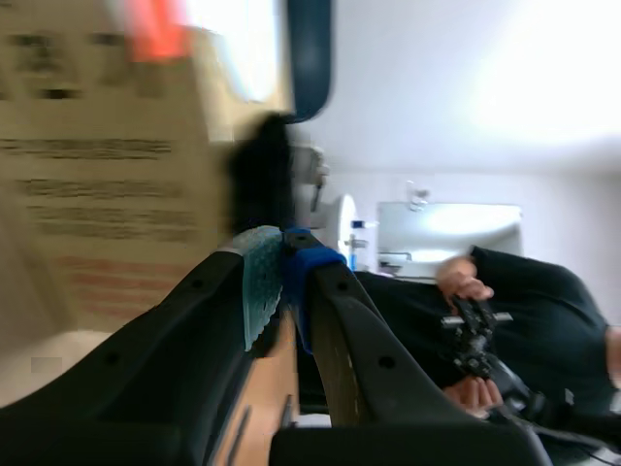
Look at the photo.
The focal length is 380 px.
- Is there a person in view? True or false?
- True
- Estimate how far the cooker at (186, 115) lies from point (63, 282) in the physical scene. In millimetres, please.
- I don't see any cooker in this image.
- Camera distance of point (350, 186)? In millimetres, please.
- Approximately 2715 millimeters.
